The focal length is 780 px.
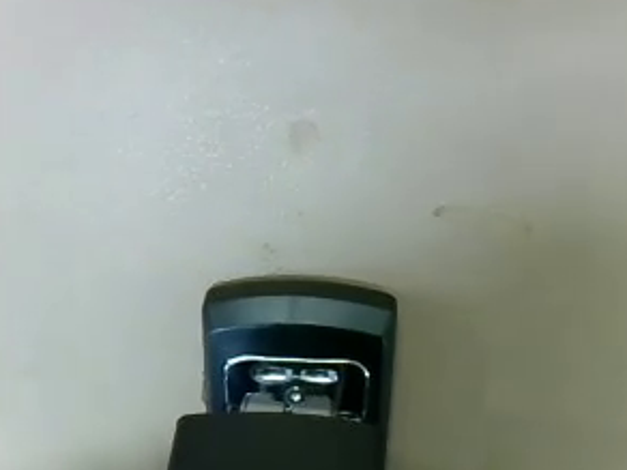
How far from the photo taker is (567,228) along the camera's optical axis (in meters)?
0.13

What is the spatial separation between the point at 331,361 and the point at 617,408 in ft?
0.18

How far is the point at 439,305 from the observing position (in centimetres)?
13.4

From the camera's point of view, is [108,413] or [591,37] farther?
[108,413]

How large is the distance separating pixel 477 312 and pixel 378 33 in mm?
50

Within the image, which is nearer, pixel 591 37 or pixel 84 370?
pixel 591 37

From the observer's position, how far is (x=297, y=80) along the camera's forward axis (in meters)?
0.12

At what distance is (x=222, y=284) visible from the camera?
13.2cm

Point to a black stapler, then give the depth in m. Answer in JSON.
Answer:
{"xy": [290, 389], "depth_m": 0.128}

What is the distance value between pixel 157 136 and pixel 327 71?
0.03 metres

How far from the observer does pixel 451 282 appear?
0.13 metres

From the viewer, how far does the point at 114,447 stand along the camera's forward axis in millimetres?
145

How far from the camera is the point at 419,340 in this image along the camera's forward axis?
0.14 metres

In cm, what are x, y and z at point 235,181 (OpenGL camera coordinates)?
(-1.3, 0.9, -12.9)

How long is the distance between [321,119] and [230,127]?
15 mm

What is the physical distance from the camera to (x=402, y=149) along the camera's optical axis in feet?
0.41

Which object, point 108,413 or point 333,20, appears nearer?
point 333,20

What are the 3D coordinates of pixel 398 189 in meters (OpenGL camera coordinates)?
(0.014, 0.008, -0.128)
